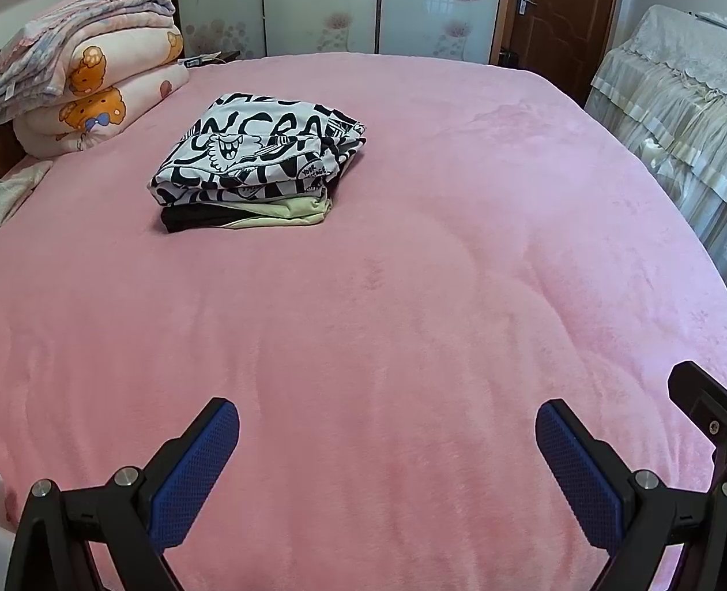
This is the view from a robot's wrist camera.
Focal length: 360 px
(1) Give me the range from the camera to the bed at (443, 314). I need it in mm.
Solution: Close to 377 mm.
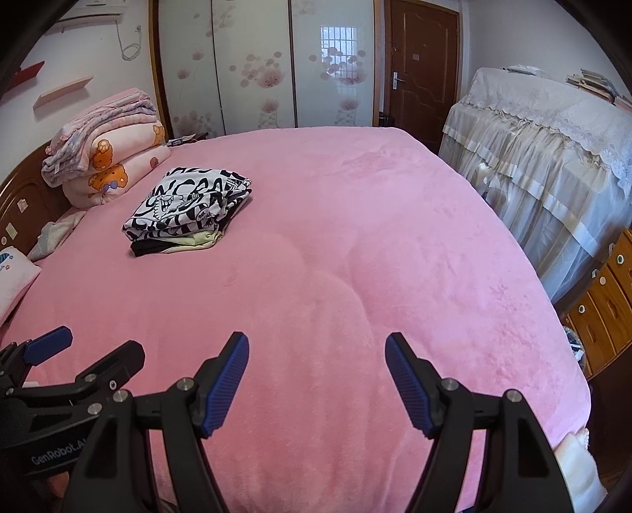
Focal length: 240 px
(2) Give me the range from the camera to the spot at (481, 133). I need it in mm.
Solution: Close to 1023 mm.
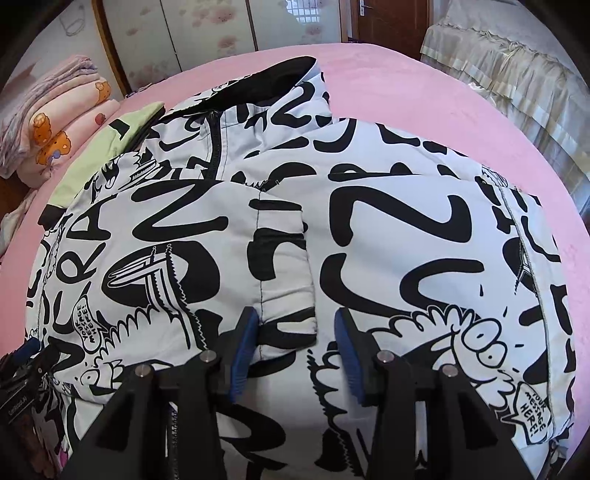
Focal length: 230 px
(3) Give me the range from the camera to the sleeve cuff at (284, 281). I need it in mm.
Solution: Close to 118 mm.
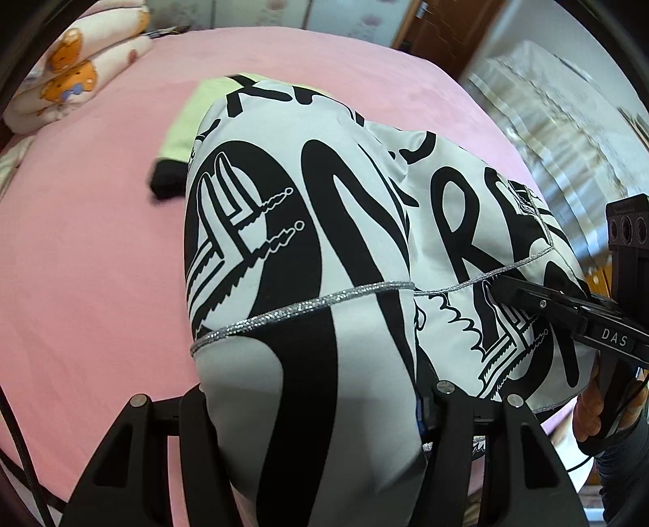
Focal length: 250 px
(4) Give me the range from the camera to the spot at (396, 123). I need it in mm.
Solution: Close to 485 mm.
